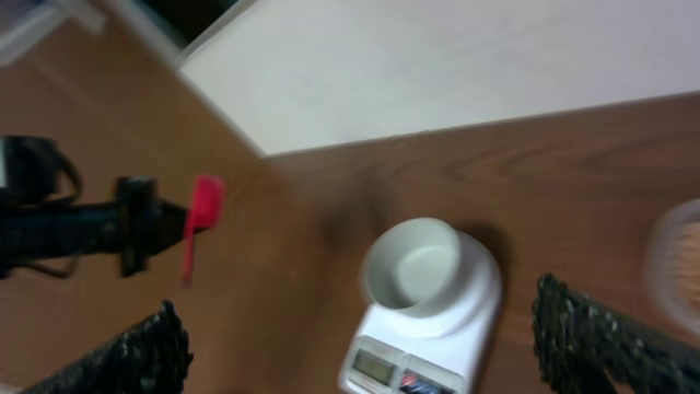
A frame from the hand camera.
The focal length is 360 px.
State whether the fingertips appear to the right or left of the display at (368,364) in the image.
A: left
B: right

A: left

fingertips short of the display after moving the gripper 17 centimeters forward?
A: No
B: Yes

B: Yes

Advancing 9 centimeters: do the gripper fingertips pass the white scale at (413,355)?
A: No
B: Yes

A: No

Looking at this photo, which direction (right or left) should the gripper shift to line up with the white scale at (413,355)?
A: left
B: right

B: right

